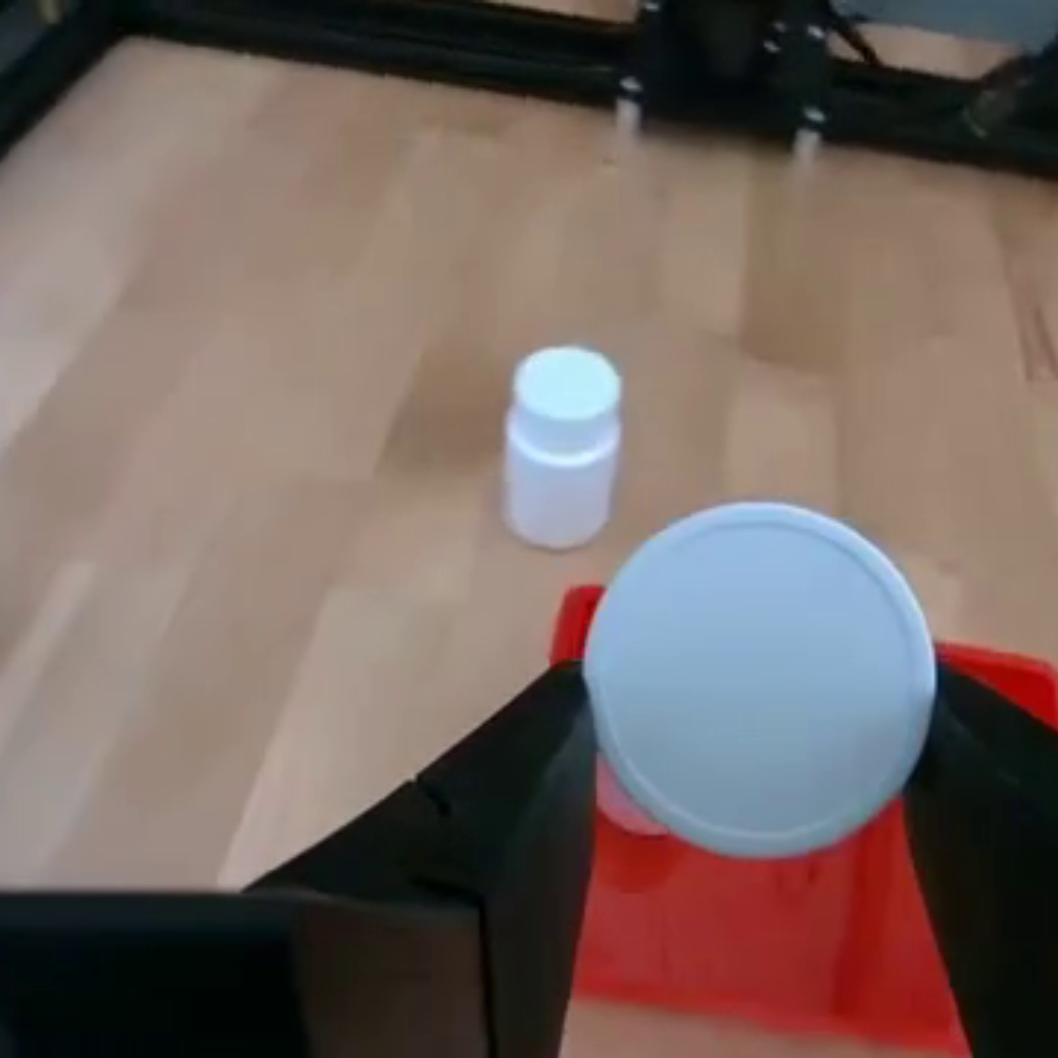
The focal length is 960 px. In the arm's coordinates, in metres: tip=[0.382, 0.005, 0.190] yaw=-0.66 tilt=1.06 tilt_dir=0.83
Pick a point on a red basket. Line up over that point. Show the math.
Red basket: at (774, 941)
Going straight down, the gripper lands at: (717, 703)
Offset right in the image ~ 0.054 m
Offset up in the image ~ 0.033 m (as if seen from straight overhead; perspective puts the point's pixel below the landing spot)
Image right, in the arm's axes = (cos(yaw), sin(yaw)) = (cos(-0.66), sin(-0.66)) = (0.790, -0.613)
Image up, in the arm's axes = (-sin(yaw), cos(yaw)) = (0.613, 0.790)
Move = offset right * image right + offset up * image up = 0.054 * (0.790, -0.613) + 0.033 * (0.613, 0.790) = (0.063, -0.007) m
Goal = tip + move = (0.382, 0.005) + (0.063, -0.007) = (0.445, -0.002) m
Distance to move = sqrt(0.063**2 + (-0.007)**2) = 0.063 m
Lined up already (within 0.02 m)? 0.063 >= 0.02, so no
